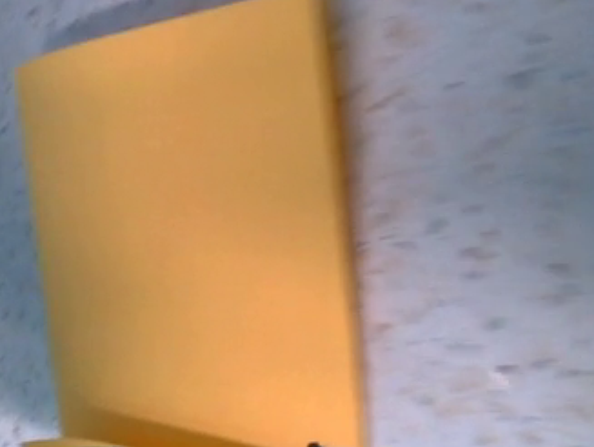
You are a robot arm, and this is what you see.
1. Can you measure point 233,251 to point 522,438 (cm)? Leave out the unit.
7.1
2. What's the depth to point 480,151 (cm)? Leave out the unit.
13.3
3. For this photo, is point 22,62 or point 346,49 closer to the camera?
point 346,49
